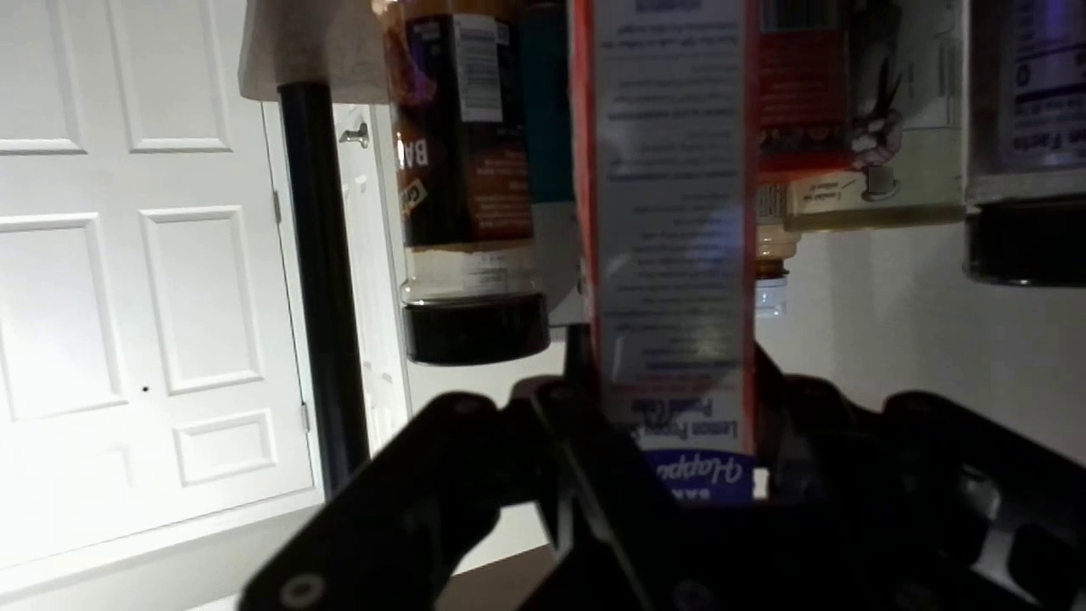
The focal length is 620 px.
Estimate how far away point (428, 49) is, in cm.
20.5
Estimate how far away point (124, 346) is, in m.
1.961
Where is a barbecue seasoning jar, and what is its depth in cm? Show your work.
Pixel: (473, 299)
Opposite edges: (398, 184), (527, 173)
Size in pixels = √((527 - 398)² + (184 - 173)²) = 129 px
Physical size ≈ 4.6 cm
Depth = focal length × physical size / size in pixels = 620 × 4.6 / 129 = 22.1 cm
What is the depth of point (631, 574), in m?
0.074
